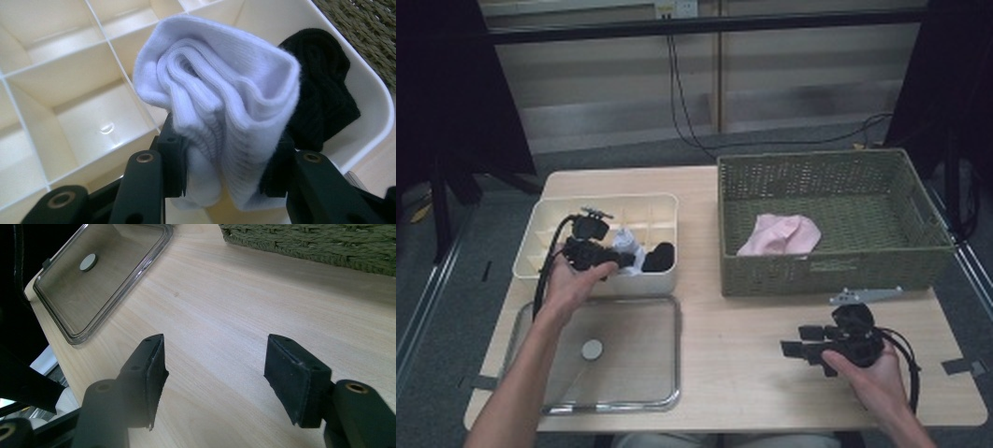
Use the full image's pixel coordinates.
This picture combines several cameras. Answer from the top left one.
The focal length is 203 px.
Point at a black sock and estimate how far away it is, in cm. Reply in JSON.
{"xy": [322, 93], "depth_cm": 10.9}
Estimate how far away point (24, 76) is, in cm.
11.3
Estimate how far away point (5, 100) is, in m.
0.120
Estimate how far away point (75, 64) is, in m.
0.126
